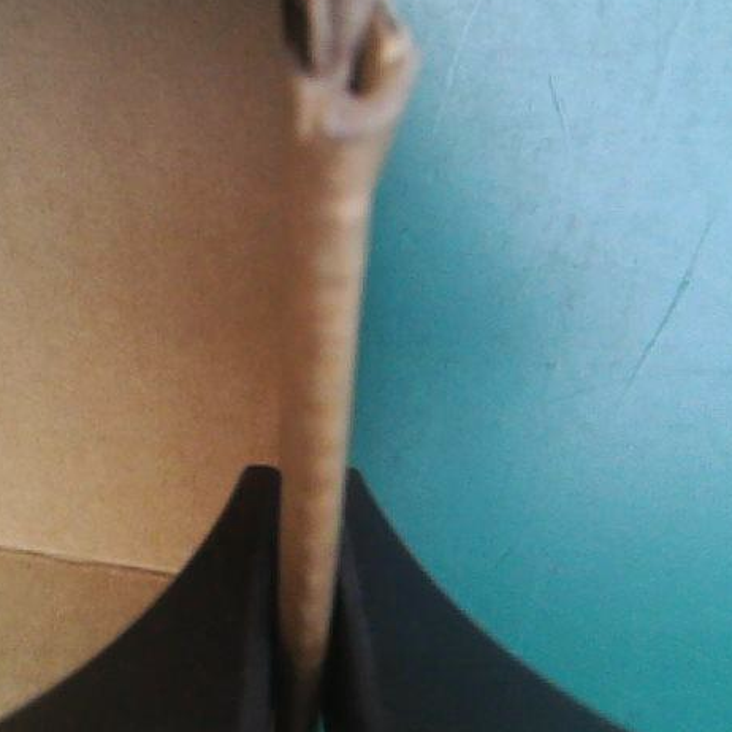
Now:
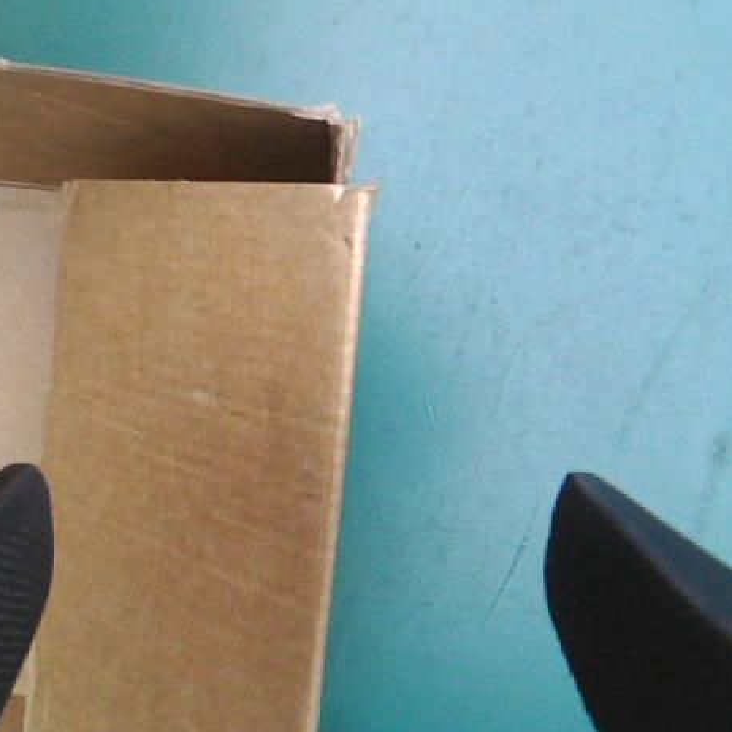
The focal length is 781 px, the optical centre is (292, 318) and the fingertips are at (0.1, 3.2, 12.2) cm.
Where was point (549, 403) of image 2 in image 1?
out of view
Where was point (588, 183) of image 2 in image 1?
out of view
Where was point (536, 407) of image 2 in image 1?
[716, 81]
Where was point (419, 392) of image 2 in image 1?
[540, 71]
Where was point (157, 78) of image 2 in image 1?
out of view
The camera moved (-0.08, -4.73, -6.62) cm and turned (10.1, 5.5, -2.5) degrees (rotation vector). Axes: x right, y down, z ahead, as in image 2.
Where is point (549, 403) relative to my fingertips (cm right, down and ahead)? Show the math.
In image 1: out of view, so can't triangulate
Depth by eye ≈ 26.4 cm
Right of the camera = (x - centre x) · depth / focal length = (549 - 292) · 26.4 / 781 = 8.7 cm
Down from the camera = (y - centre y) · depth / focal length = (403 - 318) · 26.4 / 781 = 2.9 cm
Offset = (right, down, depth) - fingertips = (8.7, 2.9, 26.4) - (0.1, 3.2, 12.2) = (8.6, -0.3, 14.2) cm
Between the fingers? no
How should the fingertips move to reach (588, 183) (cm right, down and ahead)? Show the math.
In image 1: out of view, so can't triangulate
Depth by eye ≈ 26.0 cm
Right of the camera = (x - centre x) · depth / focal length = (588 - 292) · 26.0 / 781 = 9.9 cm
Down from the camera = (y - centre y) · depth / focal length = (183 - 318) · 26.0 / 781 = -4.5 cm
Offset = (right, down, depth) - fingertips = (9.9, -4.5, 26.0) - (0.1, 3.2, 12.2) = (9.8, -7.7, 13.8) cm
Between the fingers? no
